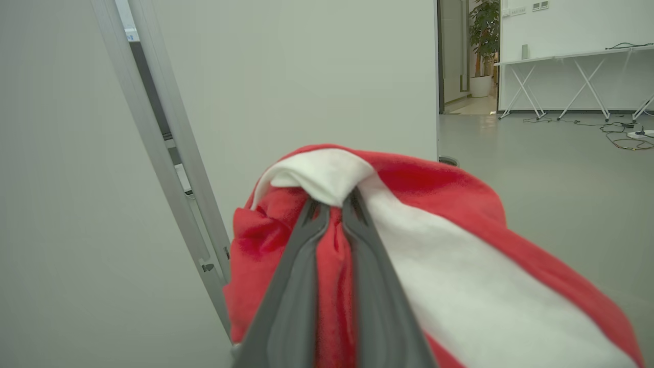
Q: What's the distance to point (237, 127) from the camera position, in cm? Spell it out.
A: fifty-four centimetres
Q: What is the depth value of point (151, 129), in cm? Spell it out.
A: forty-four centimetres
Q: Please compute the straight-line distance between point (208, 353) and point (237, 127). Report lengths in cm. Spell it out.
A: fifty-four centimetres
